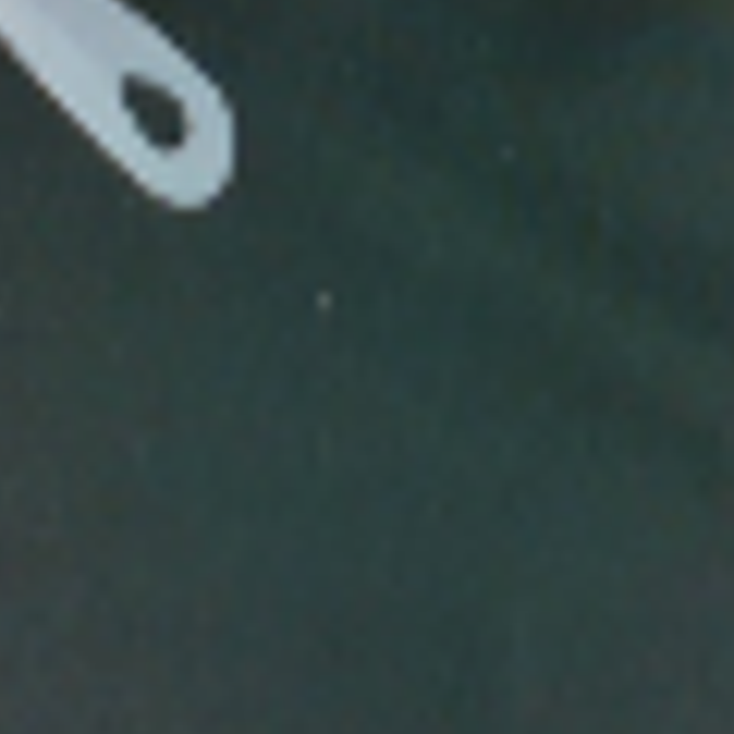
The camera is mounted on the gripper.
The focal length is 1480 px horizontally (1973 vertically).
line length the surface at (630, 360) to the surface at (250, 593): 4 inches
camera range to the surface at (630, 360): 14 inches
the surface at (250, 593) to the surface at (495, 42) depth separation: 2 inches
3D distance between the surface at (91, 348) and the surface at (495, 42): 4 inches
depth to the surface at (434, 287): 13 inches
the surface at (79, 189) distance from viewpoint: 13 inches
